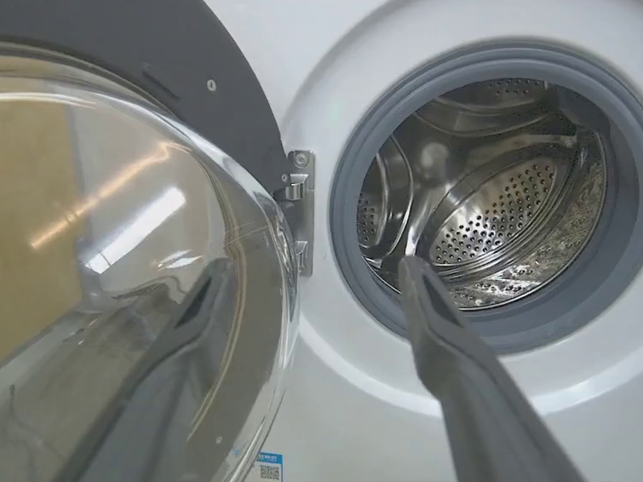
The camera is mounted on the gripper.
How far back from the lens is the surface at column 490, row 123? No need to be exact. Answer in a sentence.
From the lens, the surface at column 490, row 123 is about 70 centimetres away.
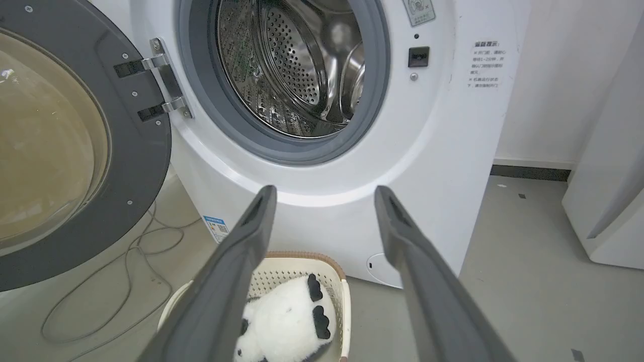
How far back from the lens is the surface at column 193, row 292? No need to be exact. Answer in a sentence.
From the lens, the surface at column 193, row 292 is about 6 centimetres away.
